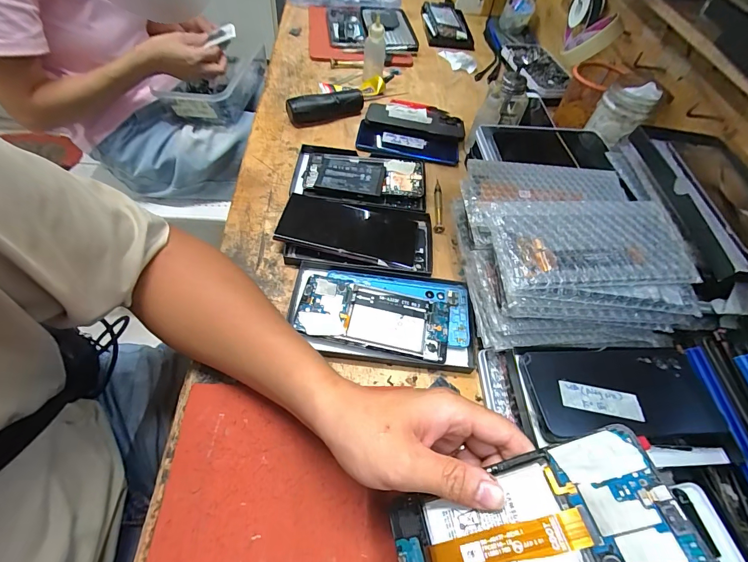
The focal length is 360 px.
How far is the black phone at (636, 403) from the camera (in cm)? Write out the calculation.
Edge pixels: (519, 355), (741, 459)
Physical size across the view ≈ 21.4 cm
Size in the image = sqrt((741 - 519)^2 + (459 - 355)^2) = 245 px
Depth = focal length * physical size / size in the image = 360 * 21.4 / 245 = 31.4 cm
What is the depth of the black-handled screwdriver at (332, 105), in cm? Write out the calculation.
Edge pixels: (286, 112), (368, 98)
Physical size across the view ≈ 13.5 cm
Size in the image = sqrt((368 - 286)^2 + (112 - 98)^2) = 83 px
Depth = focal length * physical size / size in the image = 360 * 13.5 / 83 = 58.6 cm
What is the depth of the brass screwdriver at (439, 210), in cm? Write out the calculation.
Edge pixels: (438, 181), (438, 234)
Physical size across the view ≈ 7.2 cm
Size in the image = 234 - 181 = 53 px
Depth = focal length * physical size / size in the image = 360 * 7.2 / 53 = 48.9 cm
